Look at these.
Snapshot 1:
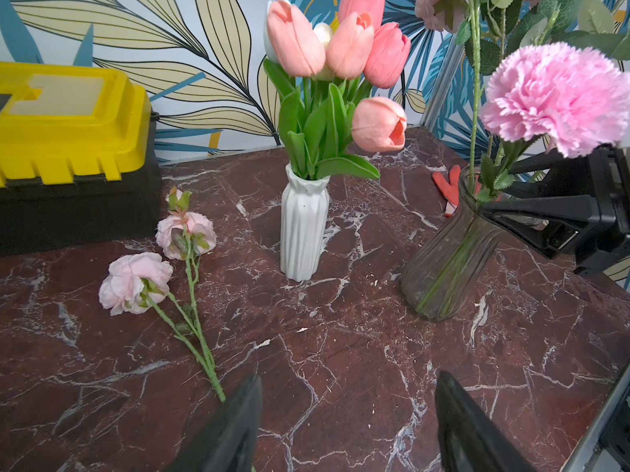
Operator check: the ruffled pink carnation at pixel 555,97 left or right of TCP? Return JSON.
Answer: {"value": "right"}
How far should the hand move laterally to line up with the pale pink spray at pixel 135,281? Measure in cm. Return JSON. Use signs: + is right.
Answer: {"right_cm": -25.4}
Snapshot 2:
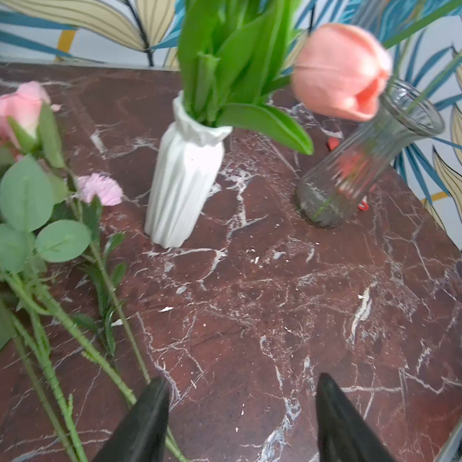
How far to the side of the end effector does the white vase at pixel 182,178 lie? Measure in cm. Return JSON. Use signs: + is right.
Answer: {"right_cm": -5.5}
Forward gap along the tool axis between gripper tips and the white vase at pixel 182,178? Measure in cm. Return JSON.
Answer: {"value_cm": 19.7}
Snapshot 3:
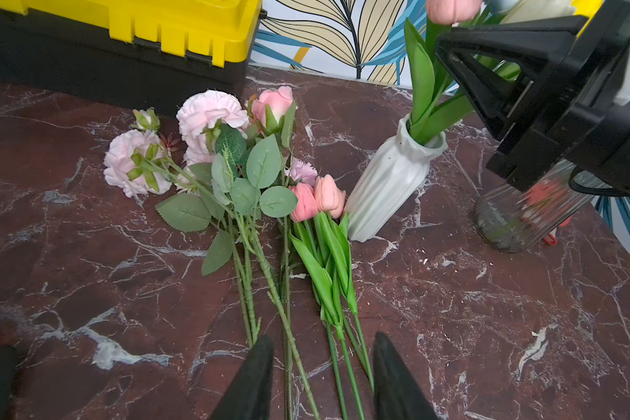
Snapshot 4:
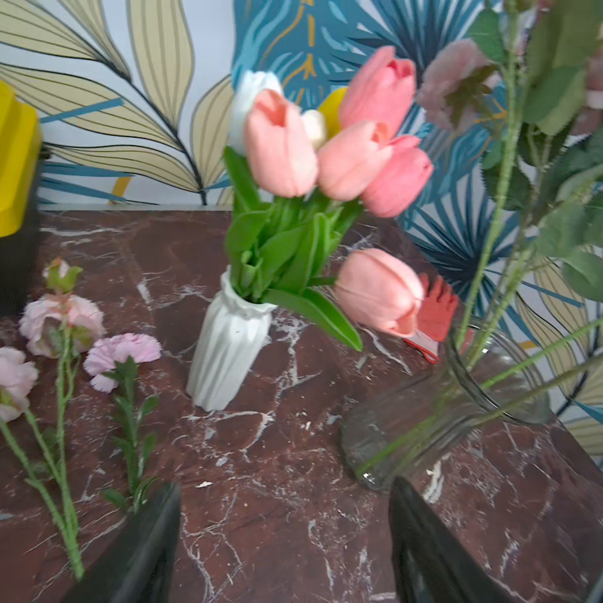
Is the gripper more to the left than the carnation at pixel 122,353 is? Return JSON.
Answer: {"value": false}
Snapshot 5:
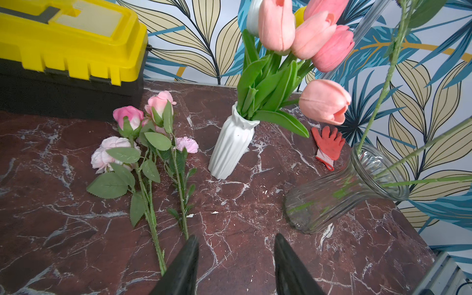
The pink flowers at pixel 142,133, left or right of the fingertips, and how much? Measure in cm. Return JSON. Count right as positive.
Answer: {"right_cm": -17.7}
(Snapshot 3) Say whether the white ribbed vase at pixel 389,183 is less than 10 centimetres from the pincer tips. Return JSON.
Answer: {"value": false}
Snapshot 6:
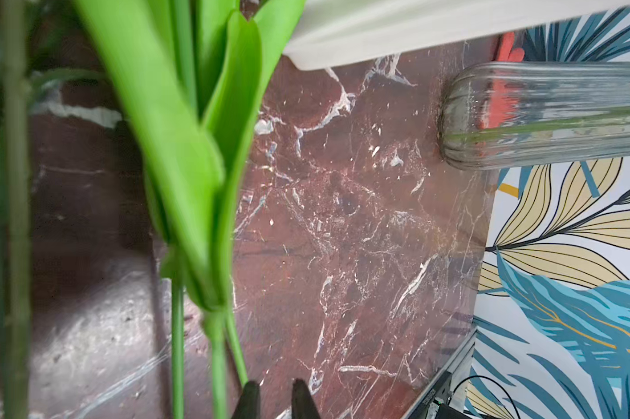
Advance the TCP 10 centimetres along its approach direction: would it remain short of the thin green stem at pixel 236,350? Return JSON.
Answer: {"value": false}
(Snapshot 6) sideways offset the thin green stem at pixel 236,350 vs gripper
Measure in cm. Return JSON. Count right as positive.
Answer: {"right_cm": -2.1}
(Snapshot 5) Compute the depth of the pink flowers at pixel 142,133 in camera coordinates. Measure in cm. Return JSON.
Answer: {"value_cm": 31.5}
